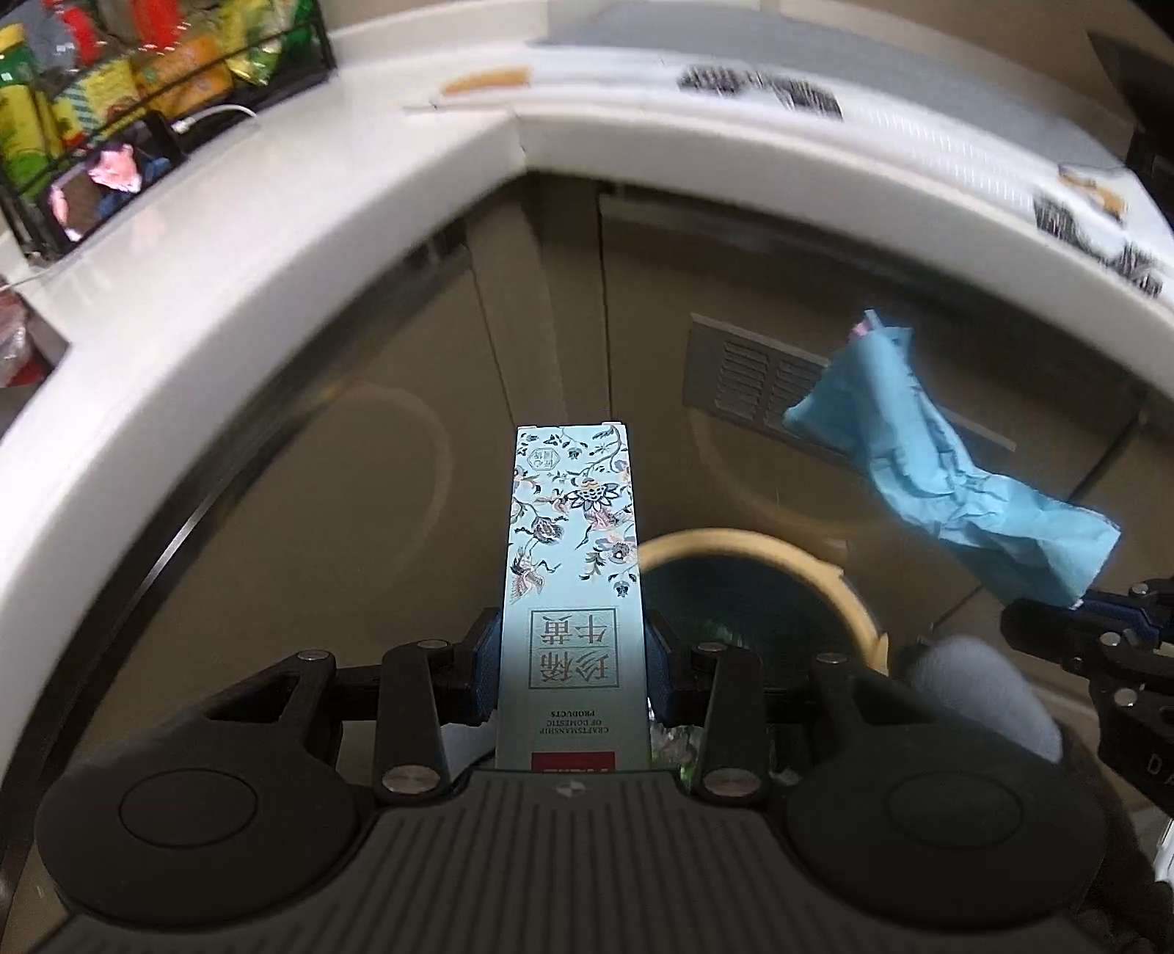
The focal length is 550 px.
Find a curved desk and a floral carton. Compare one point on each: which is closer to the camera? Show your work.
Curved desk: pixel (293, 279), depth ~ 18.1 cm
Floral carton: pixel (573, 579), depth ~ 15.4 cm
Comparison: 15.4 < 18.1
Answer: floral carton
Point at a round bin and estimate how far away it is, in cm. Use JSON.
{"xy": [756, 587], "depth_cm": 49.9}
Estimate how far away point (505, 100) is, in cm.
25.2
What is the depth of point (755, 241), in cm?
27.2
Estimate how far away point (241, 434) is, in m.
0.197
